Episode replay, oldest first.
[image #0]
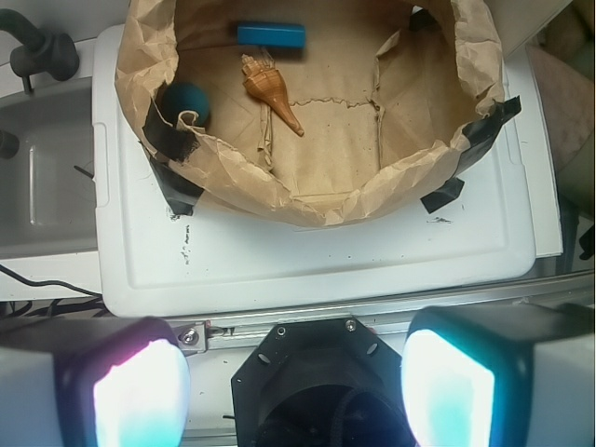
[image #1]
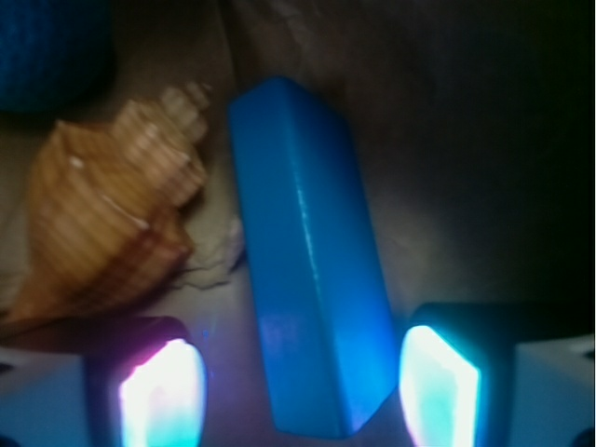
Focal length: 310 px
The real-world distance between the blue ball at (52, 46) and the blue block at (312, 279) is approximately 0.085 metres.
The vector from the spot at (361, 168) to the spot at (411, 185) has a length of 0.012 metres.
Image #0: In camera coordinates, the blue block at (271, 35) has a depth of 0.269 metres.
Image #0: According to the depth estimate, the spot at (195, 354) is 0.280 metres from the camera.
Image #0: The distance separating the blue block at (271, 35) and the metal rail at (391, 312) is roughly 0.273 metres.
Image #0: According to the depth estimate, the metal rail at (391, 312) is 0.279 metres from the camera.
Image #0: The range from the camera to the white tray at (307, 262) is 0.283 metres.
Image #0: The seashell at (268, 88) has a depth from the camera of 0.268 metres.
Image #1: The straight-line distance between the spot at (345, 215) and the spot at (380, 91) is 0.032 metres.
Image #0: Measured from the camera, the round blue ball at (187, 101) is 0.272 metres away.
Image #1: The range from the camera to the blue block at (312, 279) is 0.053 metres.
